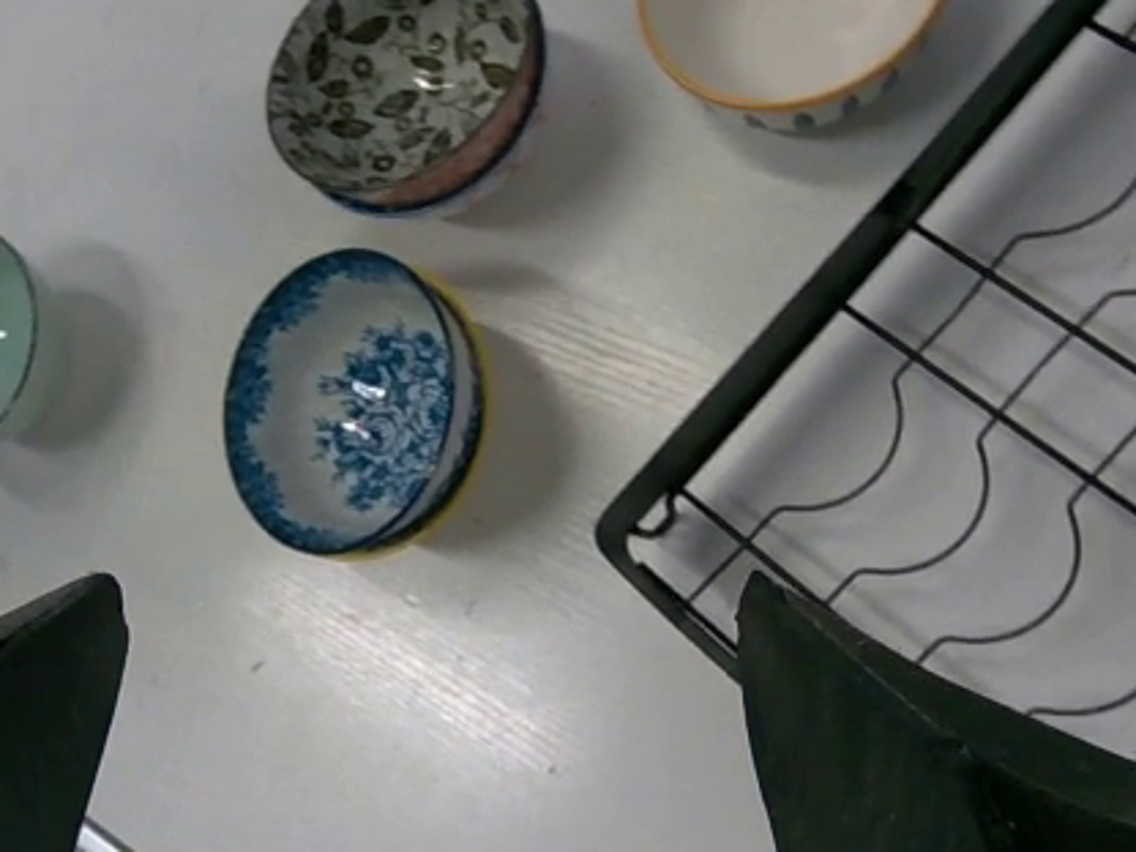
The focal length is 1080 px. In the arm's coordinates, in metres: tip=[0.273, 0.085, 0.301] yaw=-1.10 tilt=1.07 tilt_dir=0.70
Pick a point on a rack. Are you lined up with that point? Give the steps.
Rack: at (1017, 435)
Spot straight below the gripper: (746, 621)
Error right in the picture ≈ 0.096 m
Error up in the picture ≈ 0.063 m
Picture right, in the arm's axes = (cos(yaw), sin(yaw)) = (cos(-1.10), sin(-1.10)) = (0.454, -0.891)
Picture up, in the arm's axes = (-sin(yaw), cos(yaw)) = (0.891, 0.454)
Move = error right × picture right + error up × picture up = 0.096 × (0.454, -0.891) + 0.063 × (0.891, 0.454) = (0.100, -0.057) m
New position = tip + move = (0.273, 0.085) + (0.100, -0.057) = (0.373, 0.028) m
Distance to move = √(0.100² + (-0.057)²) = 0.115 m
Lined up (within 0.02 m)? 0.115 ≥ 0.02, so no
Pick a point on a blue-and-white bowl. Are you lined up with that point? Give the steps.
Blue-and-white bowl: at (342, 394)
Spot straight below the gripper: (746, 621)
Error right in the picture ≈ -0.164 m
Error up in the picture ≈ 0.097 m
Picture right, in the arm's axes = (cos(yaw), sin(yaw)) = (cos(-1.10), sin(-1.10)) = (0.454, -0.891)
Picture up, in the arm's axes = (-sin(yaw), cos(yaw)) = (0.891, 0.454)
Move = error right × picture right + error up × picture up = -0.164 × (0.454, -0.891) + 0.097 × (0.891, 0.454) = (0.012, 0.190) m
New position = tip + move = (0.273, 0.085) + (0.012, 0.190) = (0.285, 0.275) m
Distance to move = √(0.012² + 0.190²) = 0.190 m
Lined up (within 0.02 m)? 0.190 ≥ 0.02, so no
